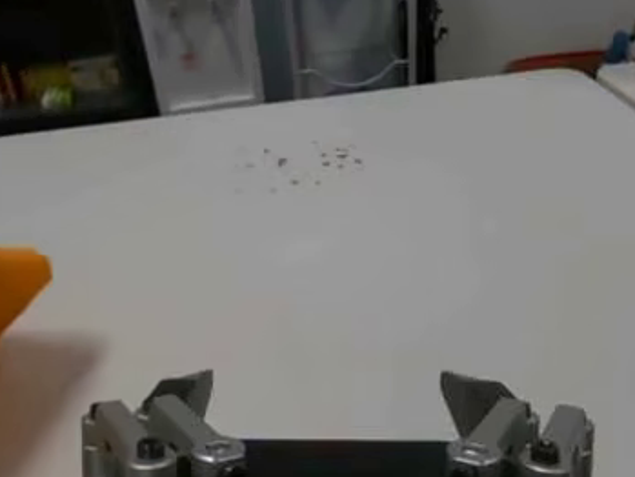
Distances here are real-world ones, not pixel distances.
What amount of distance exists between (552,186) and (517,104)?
0.554 ft

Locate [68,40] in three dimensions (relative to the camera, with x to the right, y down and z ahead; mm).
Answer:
(-801, -632, 1883)

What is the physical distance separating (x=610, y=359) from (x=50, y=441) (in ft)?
0.963

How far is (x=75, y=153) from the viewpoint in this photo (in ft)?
1.989

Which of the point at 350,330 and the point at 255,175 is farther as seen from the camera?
the point at 255,175

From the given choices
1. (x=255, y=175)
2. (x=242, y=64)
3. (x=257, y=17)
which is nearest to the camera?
(x=255, y=175)

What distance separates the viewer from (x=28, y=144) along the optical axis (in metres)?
0.638

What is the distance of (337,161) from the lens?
1.760 ft

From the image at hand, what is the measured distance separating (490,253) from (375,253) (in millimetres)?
76

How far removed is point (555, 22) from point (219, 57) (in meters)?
1.168

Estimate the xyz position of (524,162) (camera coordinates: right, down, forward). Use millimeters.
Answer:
(172, -63, 501)

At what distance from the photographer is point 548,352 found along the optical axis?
0.323 m

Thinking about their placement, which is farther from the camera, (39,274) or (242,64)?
(242,64)

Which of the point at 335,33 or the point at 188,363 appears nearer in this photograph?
the point at 188,363

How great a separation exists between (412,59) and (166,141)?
1232 mm

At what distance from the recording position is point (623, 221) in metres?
0.419

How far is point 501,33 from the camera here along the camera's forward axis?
6.660 ft

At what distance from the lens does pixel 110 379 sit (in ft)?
1.092

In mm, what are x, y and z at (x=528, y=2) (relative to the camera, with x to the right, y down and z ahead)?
(694, -776, 1982)

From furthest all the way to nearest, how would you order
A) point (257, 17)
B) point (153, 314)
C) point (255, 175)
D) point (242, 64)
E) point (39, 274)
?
1. point (257, 17)
2. point (242, 64)
3. point (255, 175)
4. point (153, 314)
5. point (39, 274)

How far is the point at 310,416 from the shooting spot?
0.301 meters

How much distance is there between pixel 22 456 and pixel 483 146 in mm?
426

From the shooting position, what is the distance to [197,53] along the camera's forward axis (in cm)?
161.0
